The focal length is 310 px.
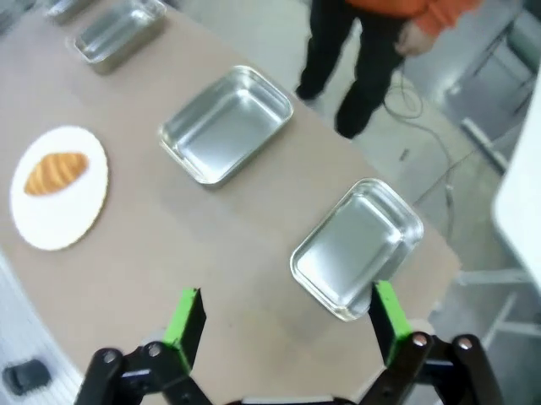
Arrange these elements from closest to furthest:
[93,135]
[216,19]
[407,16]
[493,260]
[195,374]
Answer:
[195,374], [93,135], [407,16], [493,260], [216,19]

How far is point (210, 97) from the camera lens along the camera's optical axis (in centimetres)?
45.4

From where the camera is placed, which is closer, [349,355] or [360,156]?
[349,355]

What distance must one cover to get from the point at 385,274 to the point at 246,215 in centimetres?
22.1

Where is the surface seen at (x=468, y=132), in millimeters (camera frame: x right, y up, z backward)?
(1205, 471, -1543)

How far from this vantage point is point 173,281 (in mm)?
425

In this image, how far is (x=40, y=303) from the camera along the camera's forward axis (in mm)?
401

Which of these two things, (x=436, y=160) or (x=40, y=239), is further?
(x=436, y=160)

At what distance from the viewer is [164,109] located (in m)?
0.482

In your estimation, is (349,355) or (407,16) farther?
(407,16)

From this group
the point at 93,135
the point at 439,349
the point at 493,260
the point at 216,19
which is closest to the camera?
the point at 439,349

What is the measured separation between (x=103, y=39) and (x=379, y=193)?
0.614 meters

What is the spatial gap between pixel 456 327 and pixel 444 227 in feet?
1.756

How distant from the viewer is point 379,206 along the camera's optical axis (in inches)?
17.61

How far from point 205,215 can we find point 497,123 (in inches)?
80.98

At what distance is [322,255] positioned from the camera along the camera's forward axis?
442mm

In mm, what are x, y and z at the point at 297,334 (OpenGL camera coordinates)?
(38, -183, -418)

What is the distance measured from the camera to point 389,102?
1.551m

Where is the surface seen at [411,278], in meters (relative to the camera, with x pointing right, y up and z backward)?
(0.225, -0.111, -0.445)

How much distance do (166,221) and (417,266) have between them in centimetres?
40.3

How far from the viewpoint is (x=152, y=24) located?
18.59 inches

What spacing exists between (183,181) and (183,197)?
0.026 meters

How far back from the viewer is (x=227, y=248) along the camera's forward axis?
17.33 inches
